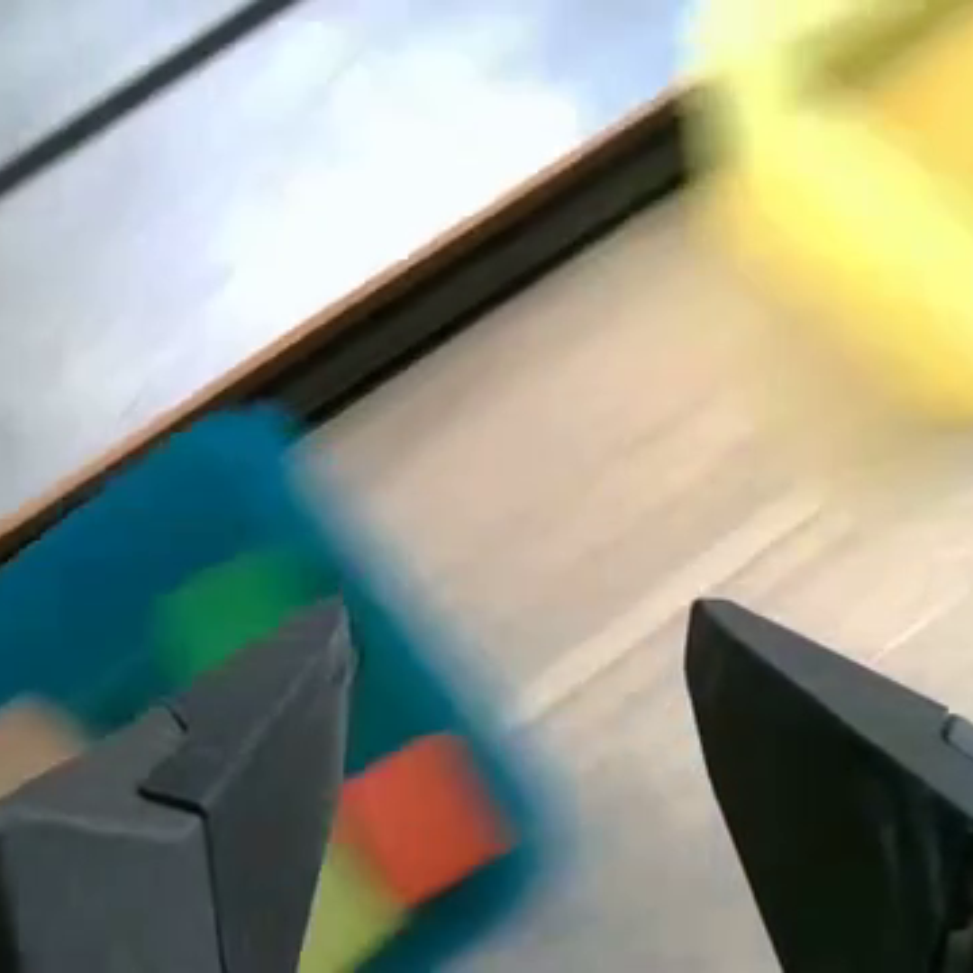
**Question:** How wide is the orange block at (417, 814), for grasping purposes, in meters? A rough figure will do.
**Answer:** ~0.03 meters.

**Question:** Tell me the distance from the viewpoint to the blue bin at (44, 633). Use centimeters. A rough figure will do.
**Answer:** ~22 centimeters.

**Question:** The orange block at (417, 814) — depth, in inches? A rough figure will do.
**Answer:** ~8 inches.

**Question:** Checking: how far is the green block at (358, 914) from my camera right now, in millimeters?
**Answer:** ~189 millimeters.

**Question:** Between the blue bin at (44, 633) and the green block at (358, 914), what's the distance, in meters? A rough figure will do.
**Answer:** ~0.10 meters.

